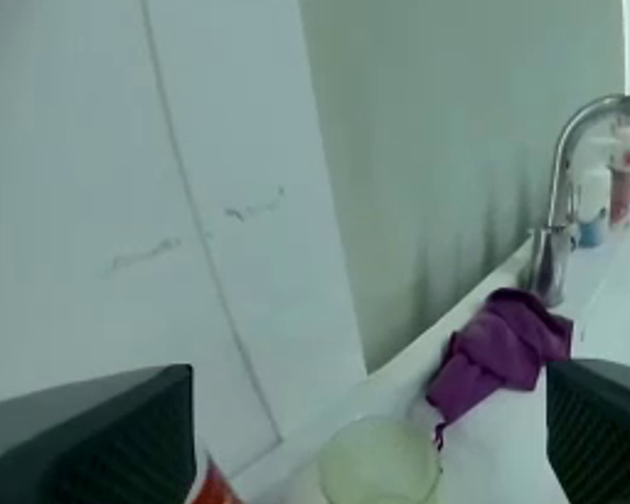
**Would you say pixel (500, 249) or the chrome faucet at pixel (559, 192) is farther from the camera? Answer in a sentence.**
It would be pixel (500, 249).

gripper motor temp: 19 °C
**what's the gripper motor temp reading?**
The gripper motor is at 19 °C.

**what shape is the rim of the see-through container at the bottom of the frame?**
Round

**Guess how far the pale green translucent cup at pixel (382, 483) is from the lens. I need it in mm. A rough figure will do. Answer in a sentence.**
That's 293 millimetres.

**the depth at pixel (429, 1), in mm? A rough figure will do. Answer in a sentence.**
It's roughly 440 millimetres from the lens.

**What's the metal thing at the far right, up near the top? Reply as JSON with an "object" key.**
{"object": "faucet"}

**Say whether the crumpled purple cloth at pixel (498, 347) is located less than 500 millimetres from the camera that shot this.**
Yes

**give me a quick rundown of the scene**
The view is tilted and shows a white counter along a wall, with a chrome faucet, a crumpled purple cloth and a pale green translucent container. White panels with a few dark scuff marks fill the left side. Dark gripper fingers show at the lower left and right edges.

